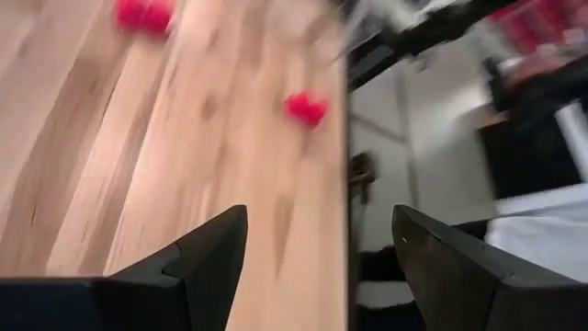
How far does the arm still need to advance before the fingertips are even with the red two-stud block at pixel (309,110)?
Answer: approximately 39.0 centimeters
